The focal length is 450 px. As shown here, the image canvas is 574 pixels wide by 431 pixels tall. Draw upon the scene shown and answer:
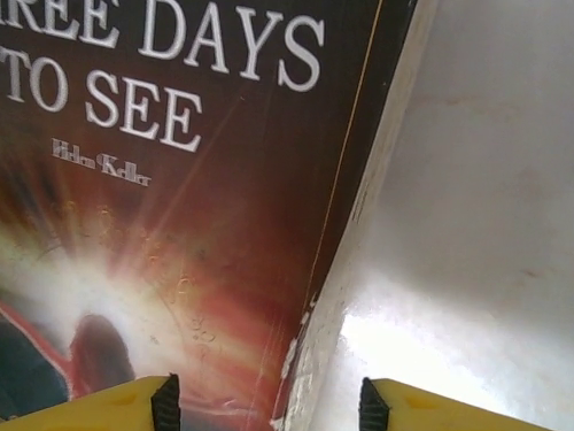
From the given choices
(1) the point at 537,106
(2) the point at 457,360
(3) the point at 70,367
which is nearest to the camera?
(1) the point at 537,106

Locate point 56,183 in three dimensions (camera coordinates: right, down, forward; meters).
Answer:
(-0.065, -0.009, 0.124)

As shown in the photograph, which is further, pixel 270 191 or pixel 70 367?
pixel 70 367

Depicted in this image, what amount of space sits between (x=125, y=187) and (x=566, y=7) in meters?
0.10

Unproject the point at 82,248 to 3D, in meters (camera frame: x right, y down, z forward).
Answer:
(-0.060, 0.010, 0.128)

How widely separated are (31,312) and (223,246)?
3.15 inches

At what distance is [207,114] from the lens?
0.10 meters

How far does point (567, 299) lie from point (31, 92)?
0.14 meters

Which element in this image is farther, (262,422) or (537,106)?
(262,422)

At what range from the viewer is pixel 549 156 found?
9.6 cm

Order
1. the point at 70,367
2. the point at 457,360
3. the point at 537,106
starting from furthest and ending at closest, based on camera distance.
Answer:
1. the point at 70,367
2. the point at 457,360
3. the point at 537,106

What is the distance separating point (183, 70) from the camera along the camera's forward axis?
102 mm

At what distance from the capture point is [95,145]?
0.12 metres

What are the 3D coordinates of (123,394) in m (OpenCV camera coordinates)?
(-0.029, 0.032, 0.078)

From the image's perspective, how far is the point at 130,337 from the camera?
13.0 cm

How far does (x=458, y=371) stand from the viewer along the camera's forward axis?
11.5 cm

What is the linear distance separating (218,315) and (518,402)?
7.9cm

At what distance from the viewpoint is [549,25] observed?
90mm

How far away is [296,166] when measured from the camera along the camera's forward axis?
0.10 m

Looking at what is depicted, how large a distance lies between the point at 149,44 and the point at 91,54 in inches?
0.69

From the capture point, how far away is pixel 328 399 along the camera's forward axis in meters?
0.13

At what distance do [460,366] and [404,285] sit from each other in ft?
0.08
